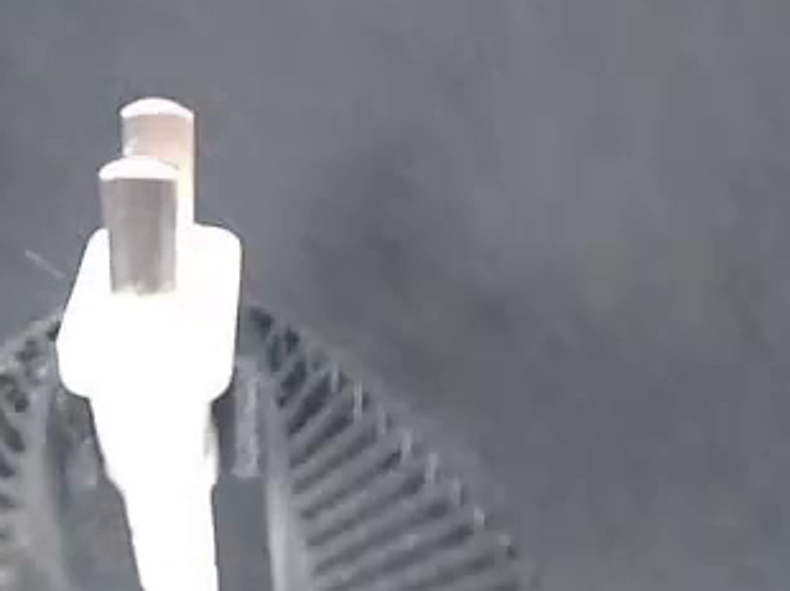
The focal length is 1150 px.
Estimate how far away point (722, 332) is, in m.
0.16
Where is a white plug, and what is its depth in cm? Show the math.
Position in the image: (149, 327)
Opposite edges: (58, 355), (234, 367)
Apparent span = sqrt((234 - 58)**2 + (367 - 355)**2) = 176 px
Physical span ~ 1.7 cm
Depth = focal length * physical span / apparent span = 1150 * 1.7 / 176 = 11.1 cm
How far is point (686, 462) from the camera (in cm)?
16.5
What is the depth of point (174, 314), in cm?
11.2
